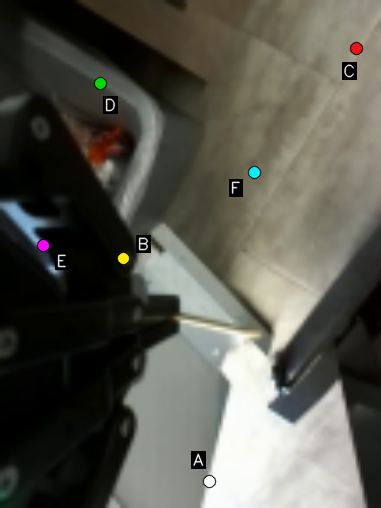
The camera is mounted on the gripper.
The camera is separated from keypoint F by 0.954 metres.
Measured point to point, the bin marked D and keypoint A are 1.274 metres apart.
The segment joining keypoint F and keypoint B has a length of 0.877 metres.
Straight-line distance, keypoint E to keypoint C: 0.922 metres.
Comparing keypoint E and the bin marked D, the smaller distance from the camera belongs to keypoint E.
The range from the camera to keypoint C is 0.821 metres.
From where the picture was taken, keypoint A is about 1.290 metres away.
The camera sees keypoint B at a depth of 0.119 metres.
